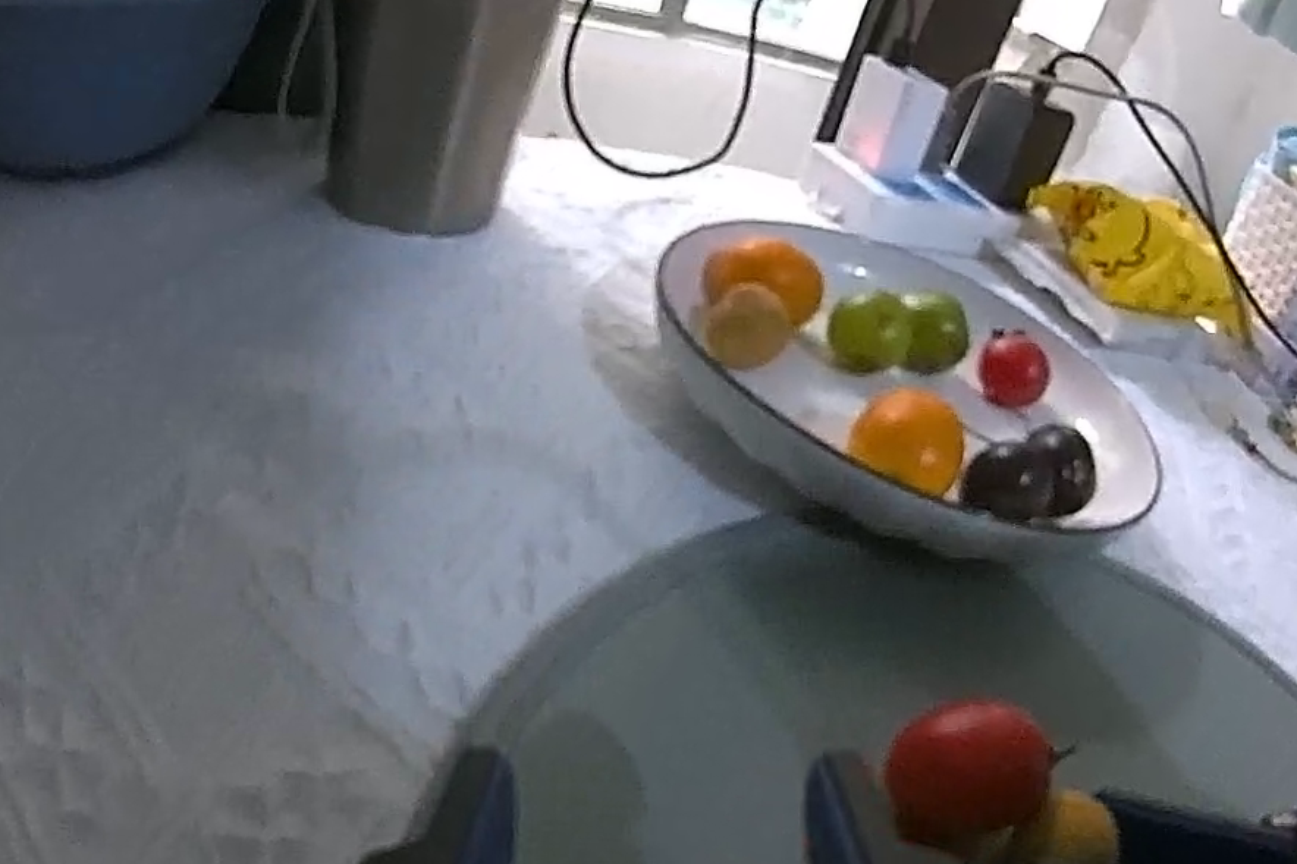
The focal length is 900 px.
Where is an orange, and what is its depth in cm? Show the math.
Pixel: (768, 258)
Endpoints: (705, 260), (824, 292)
Size in pixels = √((824 - 705)² + (292 - 260)²) = 123 px
True size ≈ 4.2 cm
Depth = focal length · true size / size in pixels = 900 · 4.2 / 123 = 30.7 cm
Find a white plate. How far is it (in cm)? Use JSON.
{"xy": [791, 437], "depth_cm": 21.6}
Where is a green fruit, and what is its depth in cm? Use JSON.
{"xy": [864, 324], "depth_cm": 28.2}
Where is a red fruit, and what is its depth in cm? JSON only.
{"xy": [970, 769], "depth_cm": 16.1}
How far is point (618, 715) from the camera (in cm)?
17.9
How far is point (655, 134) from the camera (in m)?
1.80
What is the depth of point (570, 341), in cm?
27.7
